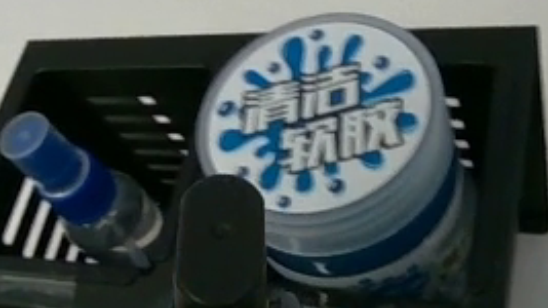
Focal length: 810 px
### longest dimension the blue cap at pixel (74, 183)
4.5 centimetres

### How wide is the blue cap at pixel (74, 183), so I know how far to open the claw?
1.7 centimetres

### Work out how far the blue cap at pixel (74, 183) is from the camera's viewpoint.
26.3 centimetres

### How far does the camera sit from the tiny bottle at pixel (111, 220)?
27.8 centimetres

